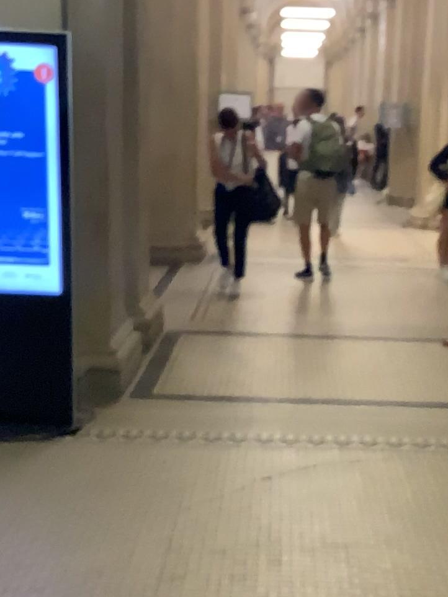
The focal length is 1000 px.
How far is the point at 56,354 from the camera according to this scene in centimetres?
469

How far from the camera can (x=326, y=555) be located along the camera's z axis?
3438 millimetres

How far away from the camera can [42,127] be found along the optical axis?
15.2 feet

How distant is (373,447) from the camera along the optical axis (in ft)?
14.9

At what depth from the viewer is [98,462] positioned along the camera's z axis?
436cm

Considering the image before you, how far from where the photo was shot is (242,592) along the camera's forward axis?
3.17 meters

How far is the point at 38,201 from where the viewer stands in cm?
472

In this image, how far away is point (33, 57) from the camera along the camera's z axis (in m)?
4.59
